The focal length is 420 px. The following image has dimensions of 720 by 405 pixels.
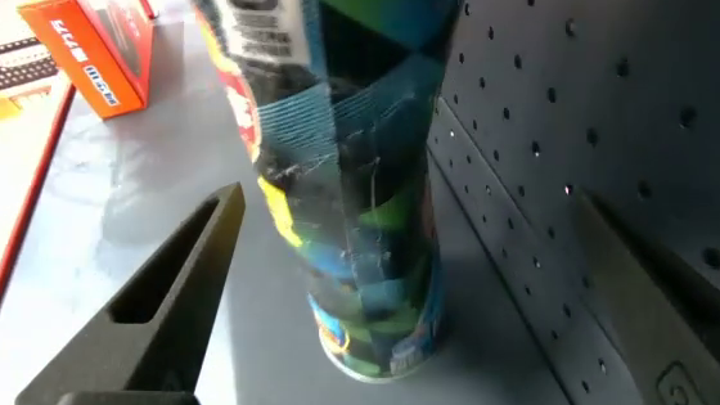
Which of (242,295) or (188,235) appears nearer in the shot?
(188,235)

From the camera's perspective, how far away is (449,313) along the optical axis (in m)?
0.238

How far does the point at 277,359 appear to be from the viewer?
0.236 m

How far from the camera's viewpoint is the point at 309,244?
4.90 inches

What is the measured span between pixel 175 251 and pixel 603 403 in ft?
0.591

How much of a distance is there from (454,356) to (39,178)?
0.347 metres

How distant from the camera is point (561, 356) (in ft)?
0.648

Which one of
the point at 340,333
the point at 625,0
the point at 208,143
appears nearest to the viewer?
the point at 625,0

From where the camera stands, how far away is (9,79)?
26.95 inches

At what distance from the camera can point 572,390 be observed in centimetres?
19.5

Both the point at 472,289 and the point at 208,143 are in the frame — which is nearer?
the point at 472,289

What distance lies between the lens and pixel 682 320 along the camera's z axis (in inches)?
2.89

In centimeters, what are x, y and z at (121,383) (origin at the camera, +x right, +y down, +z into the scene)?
(-3.7, 2.8, 6.6)

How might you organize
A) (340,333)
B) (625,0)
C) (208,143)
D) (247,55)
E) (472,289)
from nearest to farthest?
(247,55) → (625,0) → (340,333) → (472,289) → (208,143)

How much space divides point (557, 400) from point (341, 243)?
15.9 cm

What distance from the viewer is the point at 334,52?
7.7cm

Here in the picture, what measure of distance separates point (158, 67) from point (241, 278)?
11.42 inches

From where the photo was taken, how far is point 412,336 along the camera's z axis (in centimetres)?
17.4

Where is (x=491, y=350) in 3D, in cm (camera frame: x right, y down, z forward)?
(7.1, 8.0, 22.2)

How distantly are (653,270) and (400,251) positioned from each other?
0.217ft

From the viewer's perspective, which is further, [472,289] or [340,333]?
[472,289]

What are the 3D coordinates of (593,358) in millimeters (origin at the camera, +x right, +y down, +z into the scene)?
(98, 65, 171)

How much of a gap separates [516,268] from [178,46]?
16.98 inches
